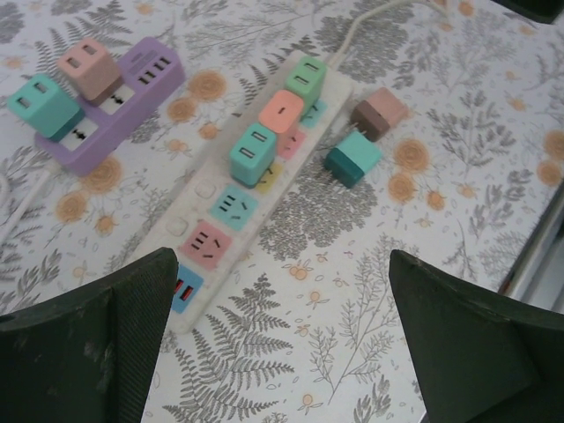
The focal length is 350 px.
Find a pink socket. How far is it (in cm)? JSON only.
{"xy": [89, 66], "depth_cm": 29.4}
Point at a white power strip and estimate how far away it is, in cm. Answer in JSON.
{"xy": [210, 225], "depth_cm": 30.7}
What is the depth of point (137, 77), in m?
0.344
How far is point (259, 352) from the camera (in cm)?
30.9
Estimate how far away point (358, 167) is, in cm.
33.9
